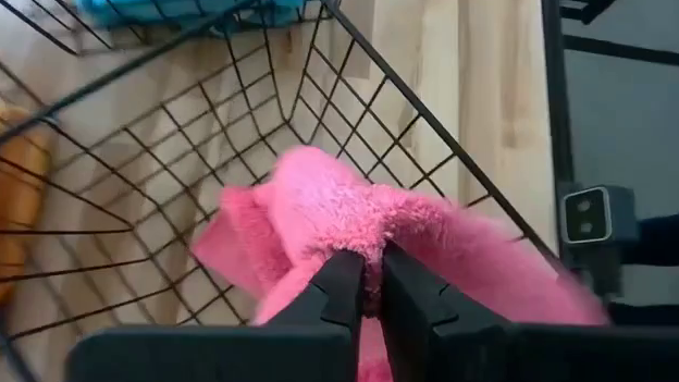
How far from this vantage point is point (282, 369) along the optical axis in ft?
0.11

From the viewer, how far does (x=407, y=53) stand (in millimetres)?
352

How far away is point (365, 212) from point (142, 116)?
0.25 metres

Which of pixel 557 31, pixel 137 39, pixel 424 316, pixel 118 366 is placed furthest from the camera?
pixel 557 31

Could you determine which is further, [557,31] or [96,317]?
[557,31]

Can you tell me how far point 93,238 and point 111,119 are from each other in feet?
0.34

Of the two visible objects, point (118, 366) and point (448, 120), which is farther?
point (448, 120)

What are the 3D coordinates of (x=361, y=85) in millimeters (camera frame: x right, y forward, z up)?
(21, 337, 100)

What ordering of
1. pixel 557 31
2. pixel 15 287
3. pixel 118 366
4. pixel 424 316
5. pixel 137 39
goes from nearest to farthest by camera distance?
1. pixel 118 366
2. pixel 424 316
3. pixel 15 287
4. pixel 137 39
5. pixel 557 31

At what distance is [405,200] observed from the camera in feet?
0.35

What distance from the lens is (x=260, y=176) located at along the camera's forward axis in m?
0.30

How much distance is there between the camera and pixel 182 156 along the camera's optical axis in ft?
0.97

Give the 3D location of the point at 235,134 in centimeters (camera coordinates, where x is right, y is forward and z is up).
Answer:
(-9.1, 30.9, 5.0)

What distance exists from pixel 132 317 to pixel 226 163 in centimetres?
13.9

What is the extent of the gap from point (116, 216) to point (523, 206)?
13.97 inches

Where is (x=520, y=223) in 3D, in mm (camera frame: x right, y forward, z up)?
(97, 188, -18)

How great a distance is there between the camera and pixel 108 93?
304 millimetres

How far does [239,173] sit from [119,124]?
0.11 meters

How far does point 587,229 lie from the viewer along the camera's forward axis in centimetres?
29.3

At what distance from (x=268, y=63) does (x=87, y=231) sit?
20.7 centimetres

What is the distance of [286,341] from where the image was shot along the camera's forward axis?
0.113ft

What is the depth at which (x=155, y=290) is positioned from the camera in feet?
0.89
